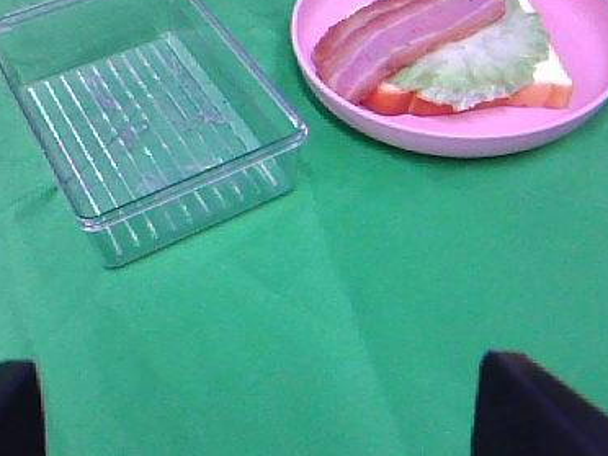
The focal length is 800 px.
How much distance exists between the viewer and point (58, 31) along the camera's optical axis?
0.52 m

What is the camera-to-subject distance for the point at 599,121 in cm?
50.7

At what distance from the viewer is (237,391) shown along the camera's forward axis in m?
0.39

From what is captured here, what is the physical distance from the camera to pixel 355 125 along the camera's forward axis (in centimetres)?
48.5

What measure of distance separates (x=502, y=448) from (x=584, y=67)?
457mm

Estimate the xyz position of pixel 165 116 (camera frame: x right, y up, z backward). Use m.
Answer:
(-0.088, 0.071, -0.509)

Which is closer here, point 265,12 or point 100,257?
point 100,257

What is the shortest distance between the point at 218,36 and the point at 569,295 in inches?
9.89

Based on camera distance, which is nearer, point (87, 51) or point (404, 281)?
point (404, 281)

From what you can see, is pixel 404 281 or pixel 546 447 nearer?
pixel 546 447

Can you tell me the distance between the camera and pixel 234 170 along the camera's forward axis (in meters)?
0.42

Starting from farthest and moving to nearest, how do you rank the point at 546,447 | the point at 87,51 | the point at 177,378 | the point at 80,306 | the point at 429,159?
the point at 87,51 → the point at 429,159 → the point at 80,306 → the point at 177,378 → the point at 546,447

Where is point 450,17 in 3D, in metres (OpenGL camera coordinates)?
(0.093, 0.135, -0.519)

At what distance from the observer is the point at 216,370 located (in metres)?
0.40

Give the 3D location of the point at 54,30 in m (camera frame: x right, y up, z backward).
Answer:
(-0.164, 0.130, -0.519)

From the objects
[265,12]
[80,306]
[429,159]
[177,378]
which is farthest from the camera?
[265,12]

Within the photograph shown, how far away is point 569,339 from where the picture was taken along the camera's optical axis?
411 mm

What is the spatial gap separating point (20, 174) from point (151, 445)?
0.650ft

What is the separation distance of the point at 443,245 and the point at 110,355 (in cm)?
18.7

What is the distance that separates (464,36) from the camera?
0.52 metres

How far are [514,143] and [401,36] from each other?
0.10 metres

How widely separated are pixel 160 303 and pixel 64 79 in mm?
198

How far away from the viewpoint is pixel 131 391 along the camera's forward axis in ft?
1.28
